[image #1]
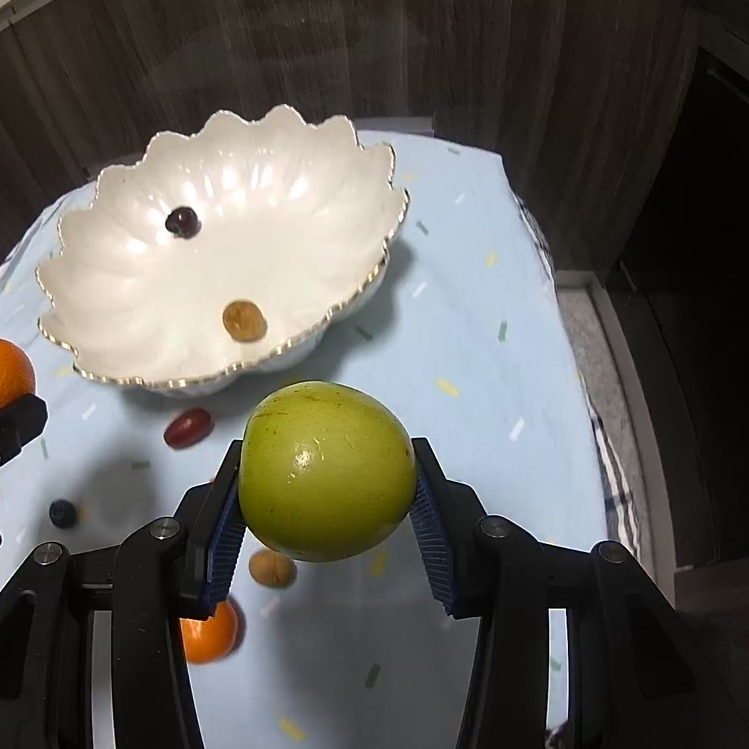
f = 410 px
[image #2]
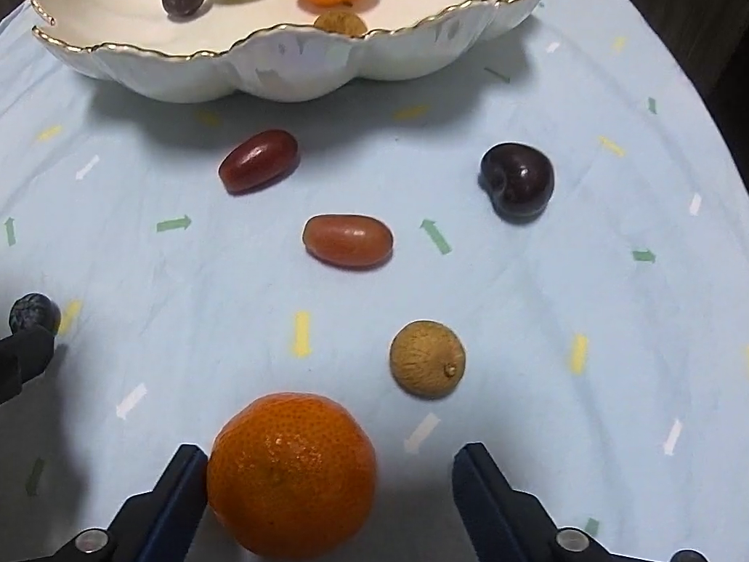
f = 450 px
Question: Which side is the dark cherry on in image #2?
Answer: Right.

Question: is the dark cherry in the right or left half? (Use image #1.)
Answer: Left.

